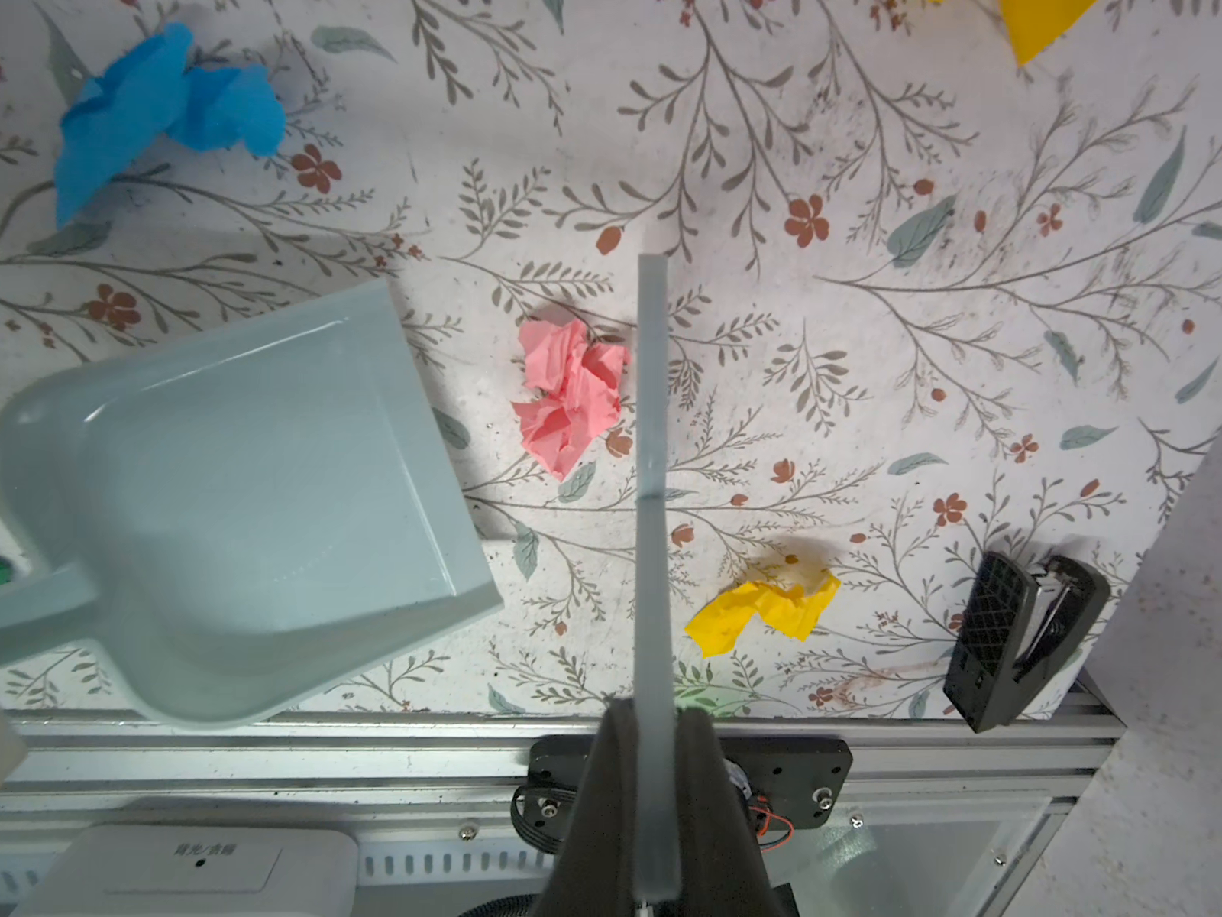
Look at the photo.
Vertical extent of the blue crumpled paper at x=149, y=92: 2.4 cm.
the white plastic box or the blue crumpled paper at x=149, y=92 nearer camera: The blue crumpled paper.
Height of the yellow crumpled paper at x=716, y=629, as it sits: 3.1 cm.
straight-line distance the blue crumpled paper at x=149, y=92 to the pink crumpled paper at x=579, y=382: 15.3 cm.
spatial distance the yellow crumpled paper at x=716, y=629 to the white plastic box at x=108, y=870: 31.4 cm.
